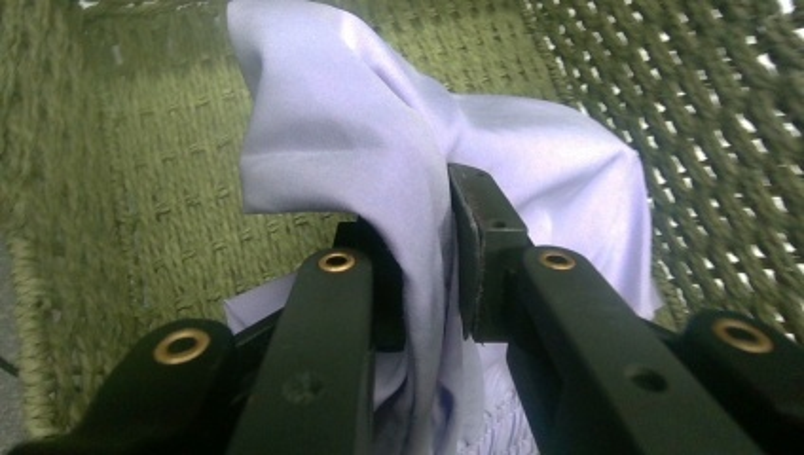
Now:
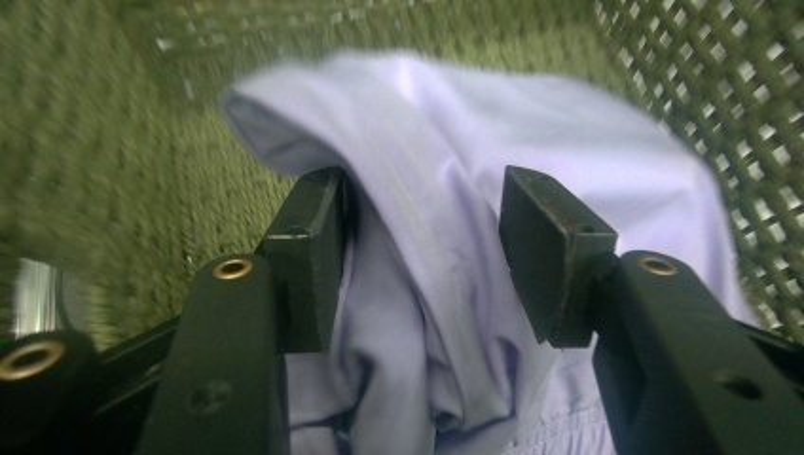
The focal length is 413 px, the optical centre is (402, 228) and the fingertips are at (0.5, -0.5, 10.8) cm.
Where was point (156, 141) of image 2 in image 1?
[83, 105]
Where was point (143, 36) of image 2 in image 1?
out of view
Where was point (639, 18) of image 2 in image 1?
[560, 3]
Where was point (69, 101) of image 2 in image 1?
out of view
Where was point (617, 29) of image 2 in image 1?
[542, 14]
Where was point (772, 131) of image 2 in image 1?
[665, 104]
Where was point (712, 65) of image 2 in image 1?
[617, 49]
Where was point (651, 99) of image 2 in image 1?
[570, 81]
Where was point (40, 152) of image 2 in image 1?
out of view
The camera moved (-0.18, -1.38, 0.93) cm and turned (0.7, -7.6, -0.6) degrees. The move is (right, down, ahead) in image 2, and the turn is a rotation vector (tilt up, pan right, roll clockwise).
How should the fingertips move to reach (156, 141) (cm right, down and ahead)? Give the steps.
Match in image 1: (83, 105)
Lens distortion: small
Corrected for the turn = (83, 105) rotated by (-0.7, 7.6, 0.6) degrees = (165, 118)
Disparity in y = 118 - 141 = -23 px
Pixels from centre = 118 - 228 = -110 px
Depth = (focal length * move down - pixels from centre * move ahead) / disparity = (413 * (-1.38) - (-110) * 0.93) / (-23) = (-569.94 - (-102.3)) / (-23) = -467.64 / (-23) = 20.3 cm
Right of the camera = (x - centre x) * depth / focal length = (156 - 402) * 20.3 / 413 = -12.1 cm
Down from the camera = (y - centre y) * depth / focal length = (141 - 228) * 20.3 / 413 = -4.3 cm
Offset = (right, down, depth) - fingertips = (-12.1, -4.3, 20.3) - (0.5, -0.5, 10.8) = (-12.6, -3.8, 9.5) cm
Between the fingers? no
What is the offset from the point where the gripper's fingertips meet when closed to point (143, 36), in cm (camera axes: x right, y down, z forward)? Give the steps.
Match in image 1: out of view, so can't triangulate
Depth by eye ≈ 20.4 cm
Right of the camera ≈ -13.0 cm
Down from the camera ≈ -9.6 cm
Offset = (right, down, depth) - fingertips = (-13.0, -9.6, 20.4) - (0.5, -0.5, 10.8) = (-13.5, -9.1, 9.6) cm
Between the fingers? no
